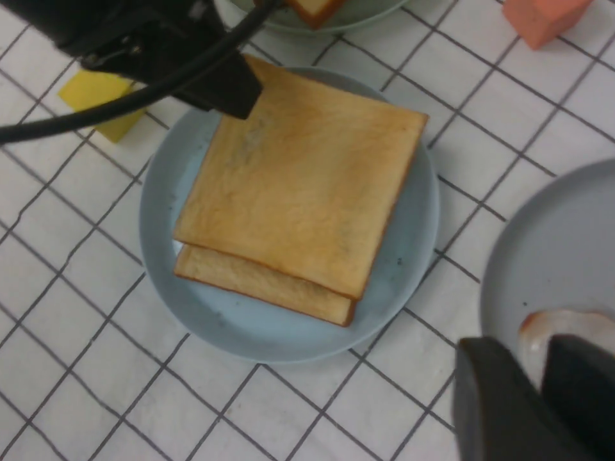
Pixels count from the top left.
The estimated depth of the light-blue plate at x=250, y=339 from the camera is 35.9 cm.
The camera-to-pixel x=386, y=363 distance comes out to 35.2 cm.
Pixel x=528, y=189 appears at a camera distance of 36.6 cm.
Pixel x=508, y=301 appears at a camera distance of 35.0 cm.
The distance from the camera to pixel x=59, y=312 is 37.8 cm.
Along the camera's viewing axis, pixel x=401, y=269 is 36.0 cm out.
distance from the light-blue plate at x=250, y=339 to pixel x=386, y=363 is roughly 8.5 cm
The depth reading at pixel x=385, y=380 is 35.0 cm.
